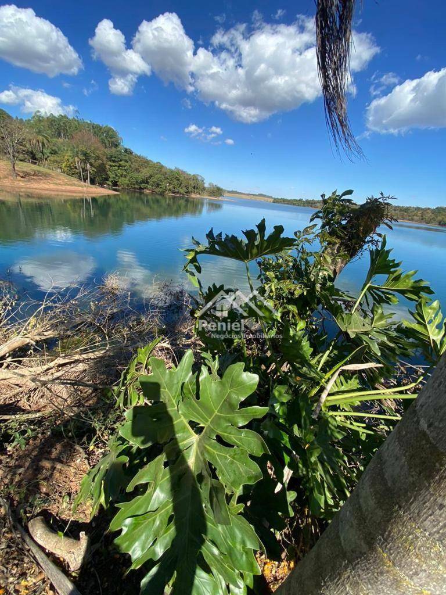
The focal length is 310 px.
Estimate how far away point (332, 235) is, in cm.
180.9
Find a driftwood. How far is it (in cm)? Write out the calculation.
Position in the image: (58, 542)
Edges: (28, 523), (83, 558)
Apparent size = √((83 - 28)² + (558 - 523)²) = 65 px
Real size ≈ 29.3 cm
Depth = focal length · real size / apparent size = 310 · 29.3 / 65 = 139.7 cm
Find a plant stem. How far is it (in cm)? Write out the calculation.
Position in the image: (263, 323)
Edges: (244, 262), (280, 375)
Apparent size = √((280 - 244)² + (375 - 262)²) = 119 px
Real size ≈ 49.6 cm
Depth = focal length · real size / apparent size = 310 · 49.6 / 119 = 129.2 cm
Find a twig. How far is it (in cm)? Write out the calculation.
Position in the image: (334, 379)
Edges: (311, 416), (371, 362)
Apparent size = √((371 - 311)² + (416 - 362)²) = 81 px
Real size ≈ 28.4 cm
Depth = focal length · real size / apparent size = 310 · 28.4 / 81 = 108.7 cm
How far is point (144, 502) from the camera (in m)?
0.901
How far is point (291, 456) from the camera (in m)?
1.095
